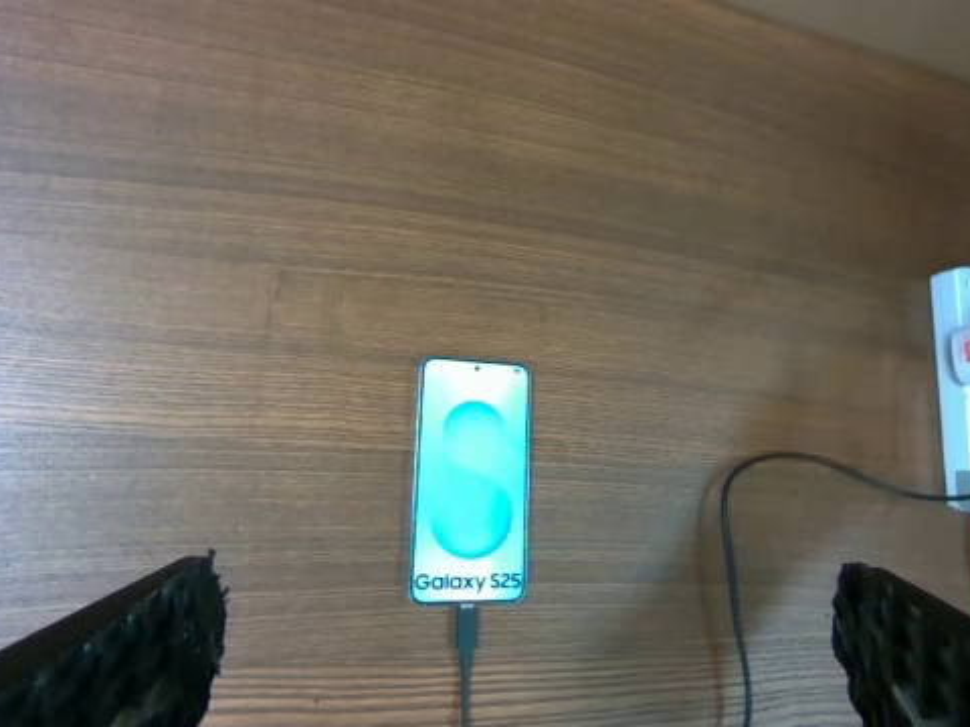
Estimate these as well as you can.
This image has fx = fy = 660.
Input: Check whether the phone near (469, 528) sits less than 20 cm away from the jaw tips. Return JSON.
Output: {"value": false}
